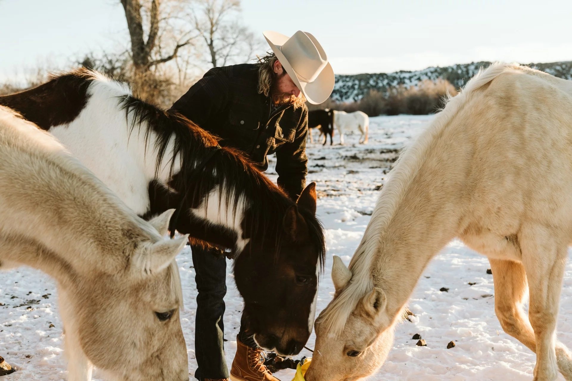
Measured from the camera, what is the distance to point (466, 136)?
2789mm

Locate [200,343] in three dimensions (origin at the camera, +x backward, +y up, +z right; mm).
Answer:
(-2855, -1001, -557)

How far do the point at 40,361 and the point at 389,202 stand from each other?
259cm

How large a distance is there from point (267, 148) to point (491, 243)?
159cm

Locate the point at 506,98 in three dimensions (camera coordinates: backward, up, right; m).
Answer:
(-2.83, 0.60, 1.44)

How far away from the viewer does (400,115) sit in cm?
2658

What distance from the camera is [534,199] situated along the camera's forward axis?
2615mm

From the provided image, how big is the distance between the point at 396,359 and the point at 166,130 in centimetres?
220

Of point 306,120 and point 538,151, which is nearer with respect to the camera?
point 538,151

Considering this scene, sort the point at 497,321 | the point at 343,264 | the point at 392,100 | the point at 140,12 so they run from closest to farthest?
the point at 343,264, the point at 497,321, the point at 140,12, the point at 392,100

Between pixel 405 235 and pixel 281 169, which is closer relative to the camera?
pixel 405 235

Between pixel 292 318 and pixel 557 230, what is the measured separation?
1660mm

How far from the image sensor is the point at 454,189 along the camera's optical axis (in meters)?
2.68

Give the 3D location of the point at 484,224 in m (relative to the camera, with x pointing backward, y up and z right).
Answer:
(-2.71, -0.21, 1.23)

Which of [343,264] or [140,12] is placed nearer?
[343,264]

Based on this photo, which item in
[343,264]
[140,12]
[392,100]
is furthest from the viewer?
[392,100]

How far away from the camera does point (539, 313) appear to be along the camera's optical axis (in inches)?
101

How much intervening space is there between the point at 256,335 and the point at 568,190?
6.73ft

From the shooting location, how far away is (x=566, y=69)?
3306 cm

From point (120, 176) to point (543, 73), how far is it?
294 centimetres

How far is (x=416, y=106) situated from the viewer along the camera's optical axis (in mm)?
26125

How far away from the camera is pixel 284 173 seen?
3371mm

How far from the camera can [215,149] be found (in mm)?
2498
